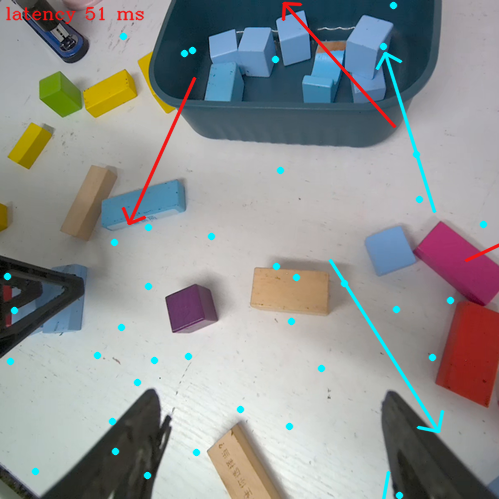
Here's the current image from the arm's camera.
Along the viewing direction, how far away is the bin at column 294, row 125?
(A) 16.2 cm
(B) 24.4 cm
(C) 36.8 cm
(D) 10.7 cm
B
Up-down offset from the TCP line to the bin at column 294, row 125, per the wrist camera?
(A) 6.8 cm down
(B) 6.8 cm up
B
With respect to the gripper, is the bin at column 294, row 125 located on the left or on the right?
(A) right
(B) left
A
